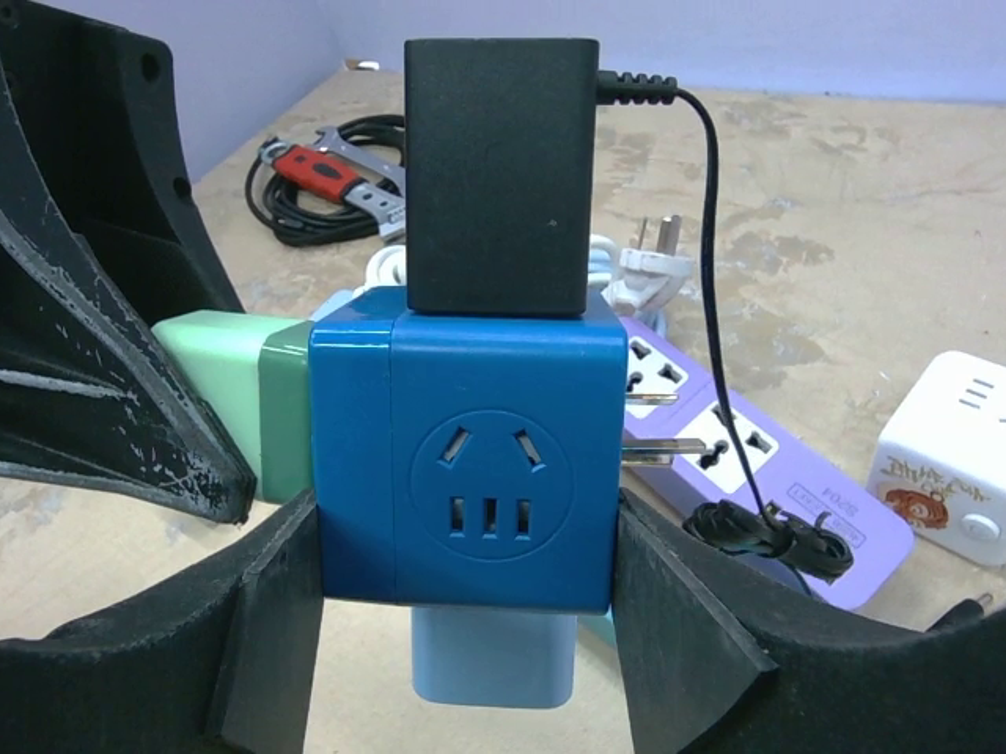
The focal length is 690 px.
### If a text caption were centered exactly between the black adapter and the white cube socket at column 986, row 431, on which side of the caption would the black adapter be: right or left?
left

### From the camera's viewpoint, would 'go right of the blue cube socket at column 467, row 404' be a good hint for finding the white cube socket at column 986, row 431?
yes

